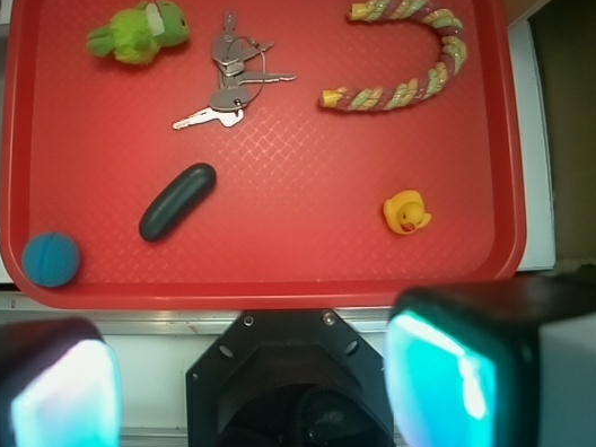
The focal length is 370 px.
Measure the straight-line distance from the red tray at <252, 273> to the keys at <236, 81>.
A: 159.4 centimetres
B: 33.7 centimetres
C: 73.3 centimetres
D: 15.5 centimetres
D
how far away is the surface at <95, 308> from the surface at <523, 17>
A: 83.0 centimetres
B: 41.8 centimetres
B
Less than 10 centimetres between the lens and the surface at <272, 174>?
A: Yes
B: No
B
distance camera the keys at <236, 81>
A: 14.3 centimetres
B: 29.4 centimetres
B
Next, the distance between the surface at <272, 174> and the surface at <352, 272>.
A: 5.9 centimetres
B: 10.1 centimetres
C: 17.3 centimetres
B
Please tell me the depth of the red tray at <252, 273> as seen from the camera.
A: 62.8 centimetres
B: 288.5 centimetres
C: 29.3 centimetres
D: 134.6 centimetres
C
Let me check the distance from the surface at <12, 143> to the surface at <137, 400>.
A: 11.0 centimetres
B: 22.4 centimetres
B
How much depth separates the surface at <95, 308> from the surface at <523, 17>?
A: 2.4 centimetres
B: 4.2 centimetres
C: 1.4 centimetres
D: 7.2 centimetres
B
